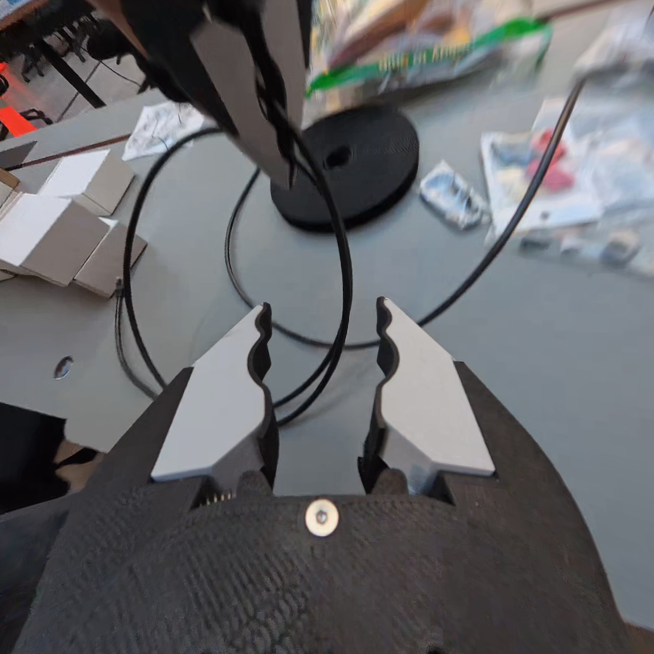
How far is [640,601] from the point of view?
0.522 feet

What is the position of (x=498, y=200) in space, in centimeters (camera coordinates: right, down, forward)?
(17.0, -12.5, 27.2)

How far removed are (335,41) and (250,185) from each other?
19.6 cm

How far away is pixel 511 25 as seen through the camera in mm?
303

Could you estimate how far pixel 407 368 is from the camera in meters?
0.090

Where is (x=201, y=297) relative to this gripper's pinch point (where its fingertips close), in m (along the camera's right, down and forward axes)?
(-0.162, -0.025, 0.205)

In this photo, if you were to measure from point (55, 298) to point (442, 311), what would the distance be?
62.3 cm

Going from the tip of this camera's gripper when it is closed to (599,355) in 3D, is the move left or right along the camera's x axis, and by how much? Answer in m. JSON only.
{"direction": "right", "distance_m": 0.207}

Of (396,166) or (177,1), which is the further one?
(396,166)

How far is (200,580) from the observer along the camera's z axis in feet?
0.141

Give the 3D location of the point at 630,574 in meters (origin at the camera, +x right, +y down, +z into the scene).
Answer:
(0.182, 0.148, 0.164)

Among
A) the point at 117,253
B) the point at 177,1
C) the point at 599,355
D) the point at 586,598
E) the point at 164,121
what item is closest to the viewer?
the point at 586,598

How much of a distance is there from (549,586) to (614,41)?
0.510 m

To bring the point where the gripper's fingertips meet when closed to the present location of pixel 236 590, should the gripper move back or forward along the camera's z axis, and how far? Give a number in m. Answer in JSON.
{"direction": "back", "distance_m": 0.111}

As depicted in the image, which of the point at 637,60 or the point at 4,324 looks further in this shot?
the point at 4,324

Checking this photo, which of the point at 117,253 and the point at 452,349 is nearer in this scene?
the point at 452,349

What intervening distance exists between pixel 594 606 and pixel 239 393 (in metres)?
0.081

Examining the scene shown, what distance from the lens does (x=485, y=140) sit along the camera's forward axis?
298 mm

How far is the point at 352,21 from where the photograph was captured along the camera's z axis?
0.323 metres

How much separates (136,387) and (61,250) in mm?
213

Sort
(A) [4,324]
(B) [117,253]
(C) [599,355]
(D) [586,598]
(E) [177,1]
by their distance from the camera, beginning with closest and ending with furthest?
1. (D) [586,598]
2. (E) [177,1]
3. (C) [599,355]
4. (B) [117,253]
5. (A) [4,324]

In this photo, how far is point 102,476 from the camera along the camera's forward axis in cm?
6.1

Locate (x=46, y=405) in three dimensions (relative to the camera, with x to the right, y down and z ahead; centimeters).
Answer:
(-39.2, 11.0, 38.2)

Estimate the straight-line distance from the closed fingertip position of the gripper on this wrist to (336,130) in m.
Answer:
0.320

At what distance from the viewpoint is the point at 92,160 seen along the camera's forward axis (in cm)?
51.0

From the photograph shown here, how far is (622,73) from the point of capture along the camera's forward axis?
0.906 ft

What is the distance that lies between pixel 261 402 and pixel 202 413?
0.016 metres
